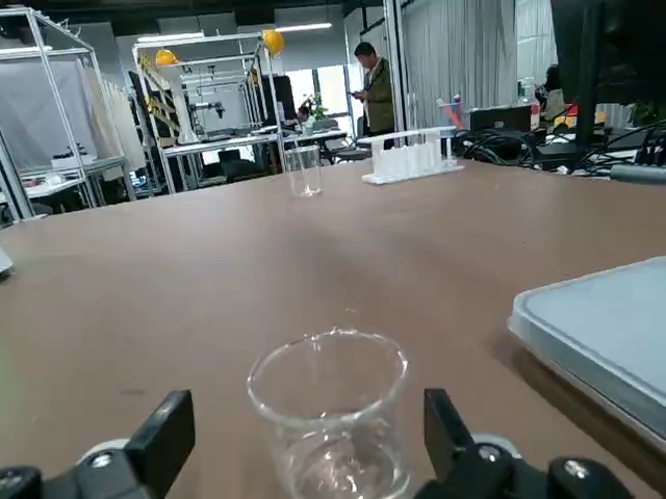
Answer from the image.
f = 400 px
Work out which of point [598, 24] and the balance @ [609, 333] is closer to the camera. Pretty sure it's the balance @ [609, 333].
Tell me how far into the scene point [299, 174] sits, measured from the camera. Looks like 879 mm.
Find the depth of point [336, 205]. Depth: 749 mm.
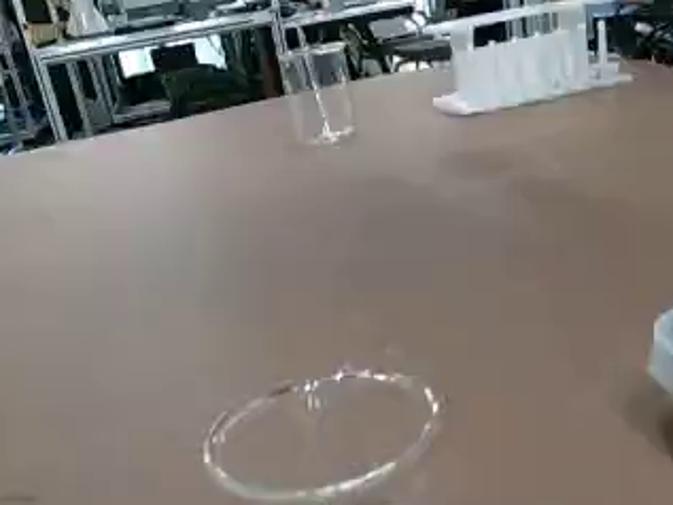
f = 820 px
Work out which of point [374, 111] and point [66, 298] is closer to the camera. Pretty sure it's point [66, 298].
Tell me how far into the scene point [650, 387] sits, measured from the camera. Looks like 316 mm.
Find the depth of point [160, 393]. Depth: 399 mm.
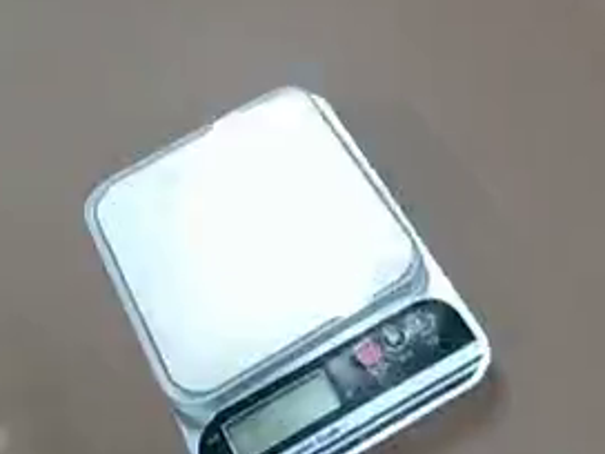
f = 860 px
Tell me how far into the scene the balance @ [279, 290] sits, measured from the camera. Looks like 427 mm.
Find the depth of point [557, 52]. Depth: 507 mm.
